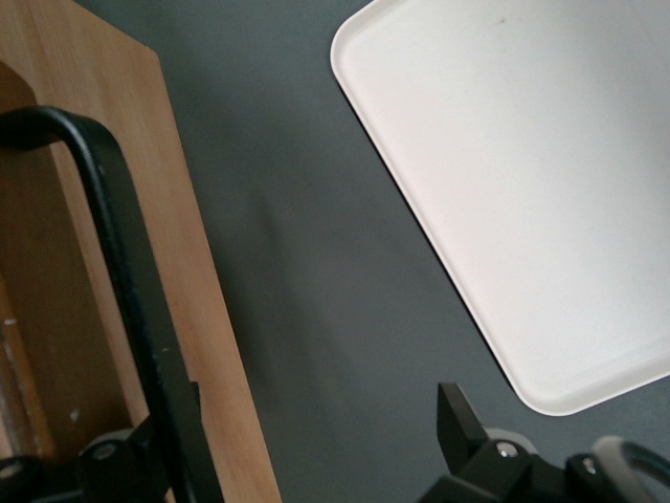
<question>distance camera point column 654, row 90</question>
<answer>~31.1 cm</answer>
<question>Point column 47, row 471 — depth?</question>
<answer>~10.7 cm</answer>
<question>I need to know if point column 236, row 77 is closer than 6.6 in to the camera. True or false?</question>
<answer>False</answer>
